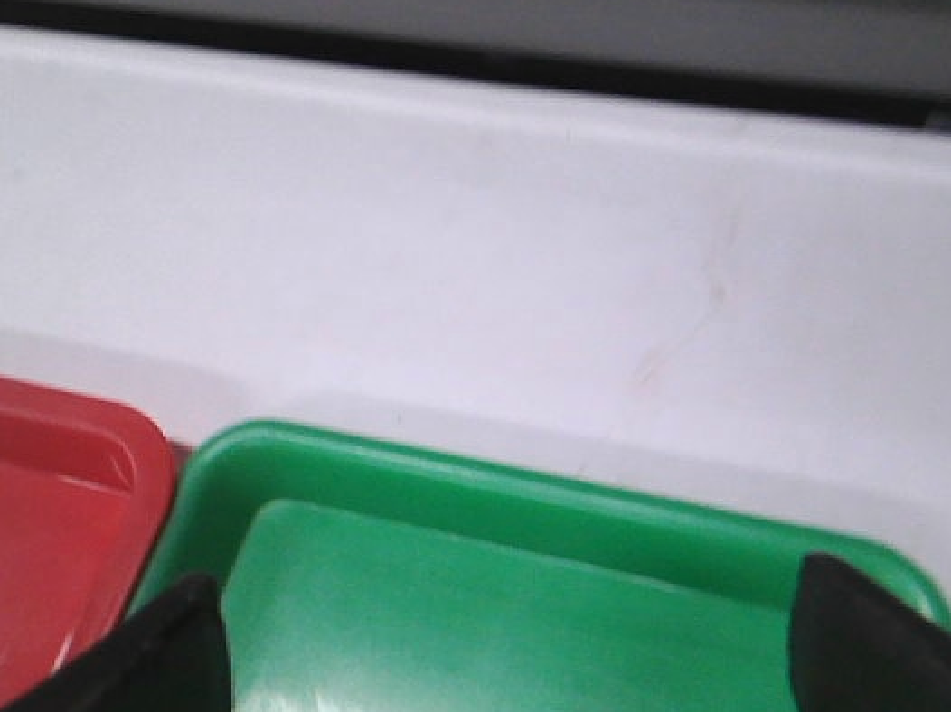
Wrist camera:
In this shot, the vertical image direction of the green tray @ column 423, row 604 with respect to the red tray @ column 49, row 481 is down.
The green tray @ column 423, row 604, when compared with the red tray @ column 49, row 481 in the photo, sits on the right.
